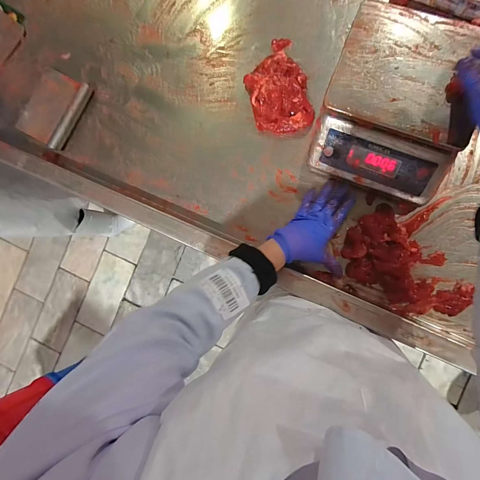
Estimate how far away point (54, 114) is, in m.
0.603
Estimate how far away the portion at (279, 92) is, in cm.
55.7
